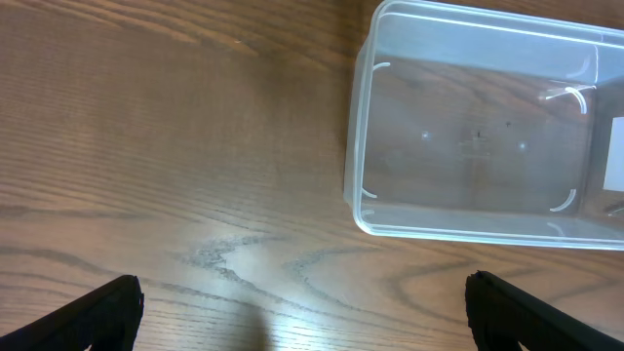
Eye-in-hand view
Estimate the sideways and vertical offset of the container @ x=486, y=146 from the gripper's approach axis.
right: 196 mm, then down: 56 mm
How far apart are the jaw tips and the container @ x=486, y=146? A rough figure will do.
336 mm
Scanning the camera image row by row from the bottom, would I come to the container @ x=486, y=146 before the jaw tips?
no
